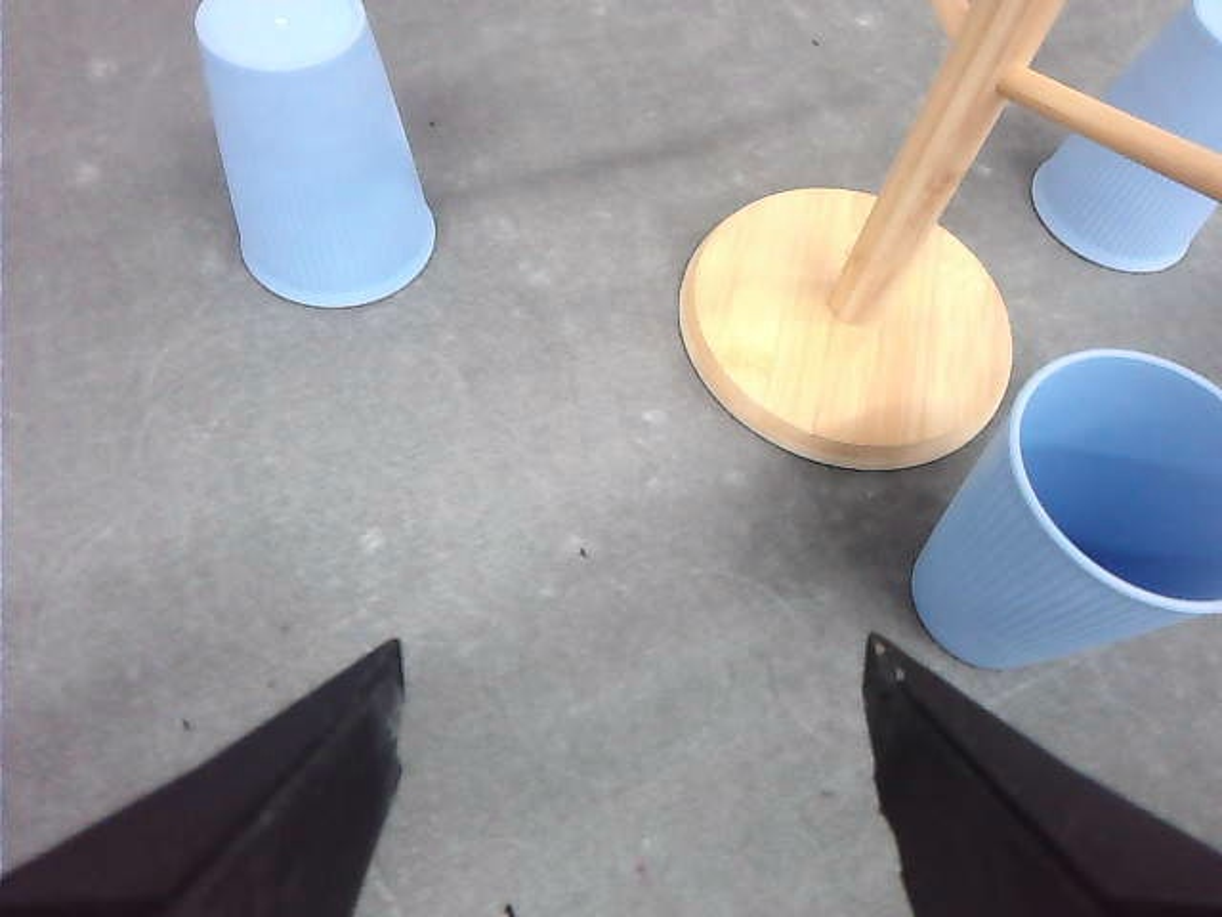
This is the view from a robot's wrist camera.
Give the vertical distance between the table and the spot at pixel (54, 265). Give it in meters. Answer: Approx. 0.000 m
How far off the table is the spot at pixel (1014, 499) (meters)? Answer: Approx. 0.101 m
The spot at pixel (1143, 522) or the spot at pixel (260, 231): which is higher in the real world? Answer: The spot at pixel (1143, 522)
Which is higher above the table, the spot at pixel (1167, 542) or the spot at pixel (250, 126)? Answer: The spot at pixel (250, 126)
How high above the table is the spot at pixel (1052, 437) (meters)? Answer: Approx. 0.070 m
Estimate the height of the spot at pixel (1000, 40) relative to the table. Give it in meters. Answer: Approx. 0.154 m
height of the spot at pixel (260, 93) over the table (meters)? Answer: Approx. 0.101 m
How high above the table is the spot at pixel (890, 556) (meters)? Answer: Approx. 0.000 m
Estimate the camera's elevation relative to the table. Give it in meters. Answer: Approx. 0.312 m
